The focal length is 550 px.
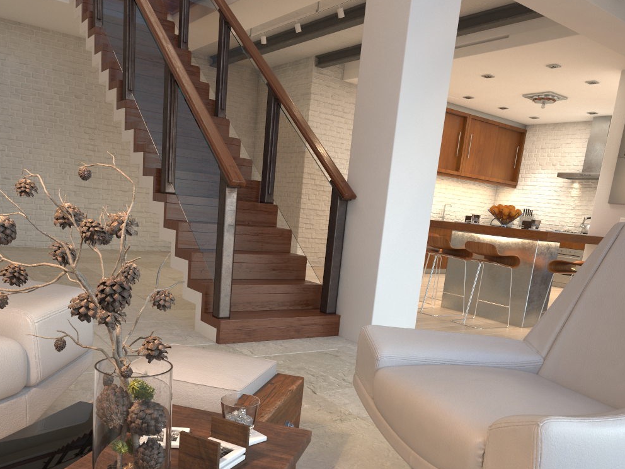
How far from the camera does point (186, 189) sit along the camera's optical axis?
4100 mm

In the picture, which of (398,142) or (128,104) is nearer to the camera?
(398,142)

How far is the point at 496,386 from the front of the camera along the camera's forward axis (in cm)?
167

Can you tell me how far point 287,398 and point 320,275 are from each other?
260 cm

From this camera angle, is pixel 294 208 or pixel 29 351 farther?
pixel 294 208

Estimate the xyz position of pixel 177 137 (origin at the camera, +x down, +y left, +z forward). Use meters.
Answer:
(-0.69, 0.99, 4.25)

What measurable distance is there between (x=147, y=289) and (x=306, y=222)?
6.30 ft

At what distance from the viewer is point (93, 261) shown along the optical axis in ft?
22.8

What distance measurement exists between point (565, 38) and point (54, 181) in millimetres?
6601

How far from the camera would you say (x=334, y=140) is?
8.84m

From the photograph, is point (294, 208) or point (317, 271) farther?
point (294, 208)

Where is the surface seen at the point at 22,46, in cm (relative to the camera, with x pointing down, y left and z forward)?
(-239, 376, 770)

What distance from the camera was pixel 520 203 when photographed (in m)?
10.8

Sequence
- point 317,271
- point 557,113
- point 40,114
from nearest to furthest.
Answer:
point 317,271
point 40,114
point 557,113

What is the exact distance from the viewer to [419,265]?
159 inches

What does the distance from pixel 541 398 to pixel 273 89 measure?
3755 mm

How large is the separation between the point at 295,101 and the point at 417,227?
531 cm

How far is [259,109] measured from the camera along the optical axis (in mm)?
5072

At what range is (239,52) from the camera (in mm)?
5412

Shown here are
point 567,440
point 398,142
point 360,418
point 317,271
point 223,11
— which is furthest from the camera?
point 223,11

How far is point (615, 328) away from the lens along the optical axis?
70.4 inches

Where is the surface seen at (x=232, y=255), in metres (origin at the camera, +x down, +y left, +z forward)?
(0.14, 0.52, 3.59)

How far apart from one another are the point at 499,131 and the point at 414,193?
730 centimetres
